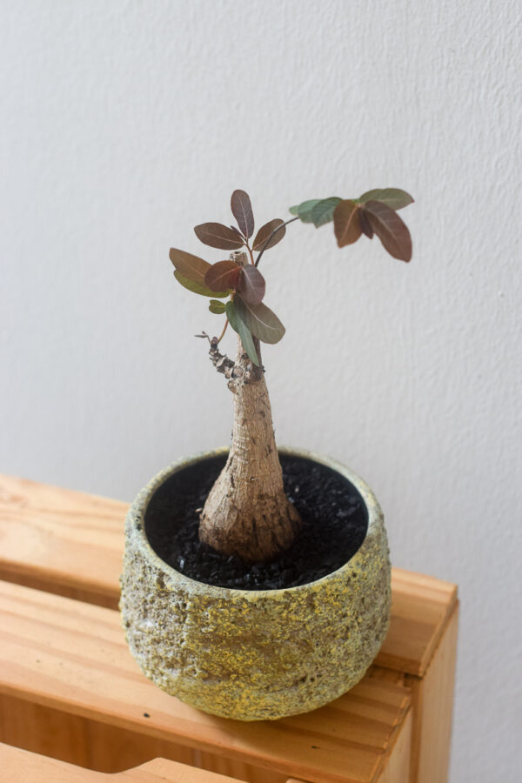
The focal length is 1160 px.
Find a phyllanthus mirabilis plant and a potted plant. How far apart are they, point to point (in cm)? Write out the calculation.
Phyllanthus mirabilis plant: at (240, 300), depth ≈ 56.7 cm
Potted plant: at (260, 514), depth ≈ 63.3 cm
Gap across the image ≈ 11.2 cm
Depth gap = 63.3 − 56.7 = 6.6 cm
Distance = √(gap across the image² + depth gap²) = √(11.2² + 6.6²) = 13.0 cm
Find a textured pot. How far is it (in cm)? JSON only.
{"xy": [256, 624], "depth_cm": 58.4}
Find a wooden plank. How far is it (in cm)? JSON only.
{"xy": [416, 620], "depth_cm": 73.4}
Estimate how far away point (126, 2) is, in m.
0.87
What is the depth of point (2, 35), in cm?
93.1
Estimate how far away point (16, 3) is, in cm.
91.3
